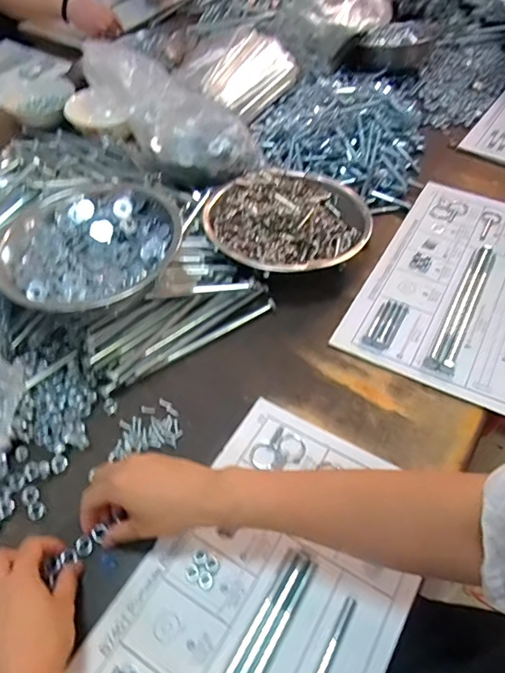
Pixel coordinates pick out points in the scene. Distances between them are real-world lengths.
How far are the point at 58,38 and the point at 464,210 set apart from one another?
40.04 inches

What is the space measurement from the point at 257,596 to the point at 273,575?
0.02 m

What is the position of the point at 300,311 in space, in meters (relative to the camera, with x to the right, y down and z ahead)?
(0.065, -0.034, 0.670)

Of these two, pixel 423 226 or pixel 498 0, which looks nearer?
pixel 423 226

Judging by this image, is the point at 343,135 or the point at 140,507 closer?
the point at 140,507

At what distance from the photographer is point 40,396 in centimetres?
56.8

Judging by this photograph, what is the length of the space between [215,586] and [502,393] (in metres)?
0.38

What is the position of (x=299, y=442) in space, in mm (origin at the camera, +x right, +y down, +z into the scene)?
(51, 115, 538)

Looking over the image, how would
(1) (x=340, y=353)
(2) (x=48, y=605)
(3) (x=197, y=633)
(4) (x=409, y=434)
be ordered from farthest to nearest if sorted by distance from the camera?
(1) (x=340, y=353) → (4) (x=409, y=434) → (3) (x=197, y=633) → (2) (x=48, y=605)

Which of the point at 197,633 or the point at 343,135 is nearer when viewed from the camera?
the point at 197,633

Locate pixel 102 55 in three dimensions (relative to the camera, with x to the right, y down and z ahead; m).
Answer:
(-0.190, -0.354, 0.626)

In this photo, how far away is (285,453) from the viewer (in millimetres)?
532

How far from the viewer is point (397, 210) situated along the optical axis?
0.78m

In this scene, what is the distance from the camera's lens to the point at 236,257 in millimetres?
638

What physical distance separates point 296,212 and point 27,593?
0.54 meters

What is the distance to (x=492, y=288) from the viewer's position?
2.221 feet

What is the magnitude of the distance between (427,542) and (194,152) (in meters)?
0.57

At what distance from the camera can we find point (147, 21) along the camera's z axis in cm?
128.9

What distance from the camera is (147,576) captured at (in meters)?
0.46

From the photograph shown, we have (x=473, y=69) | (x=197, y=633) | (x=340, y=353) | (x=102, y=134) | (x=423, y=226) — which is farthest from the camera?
(x=473, y=69)

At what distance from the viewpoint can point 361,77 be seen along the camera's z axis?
1001 millimetres

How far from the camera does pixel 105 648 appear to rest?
1.392 feet

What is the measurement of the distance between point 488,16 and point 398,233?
0.75 metres
